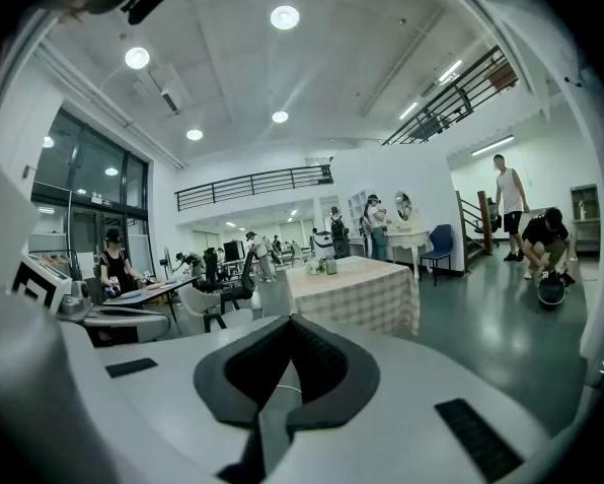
Determine the distance from the spot at pixel <249, 137> to the spot at pixel <377, 299>. (in metres)
Answer: 6.54 m.
What depth would a depth sensor at the camera report for the spot at pixel <249, 137> (metres)?
Answer: 5.00 m.
Any idea how far the spot at pixel <390, 224> is from the spot at pixel <154, 288> (metres)?
Answer: 4.20 m.
Let me know the depth of the spot at pixel <329, 276>. (in metres)
Answer: 0.97 m.
